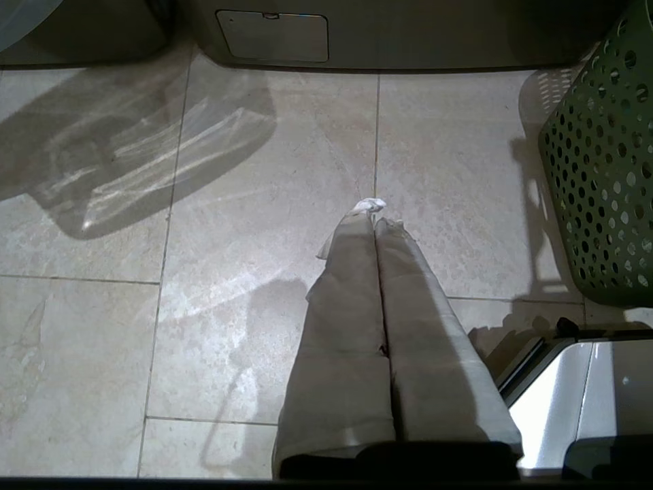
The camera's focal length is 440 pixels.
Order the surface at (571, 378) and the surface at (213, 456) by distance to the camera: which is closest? surface at (571, 378)
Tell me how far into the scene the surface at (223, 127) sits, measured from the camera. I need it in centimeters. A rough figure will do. 76
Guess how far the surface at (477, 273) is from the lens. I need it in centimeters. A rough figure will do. 70
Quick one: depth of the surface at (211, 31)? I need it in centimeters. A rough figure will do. 69
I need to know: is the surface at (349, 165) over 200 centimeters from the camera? no
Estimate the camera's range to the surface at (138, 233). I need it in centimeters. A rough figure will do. 73
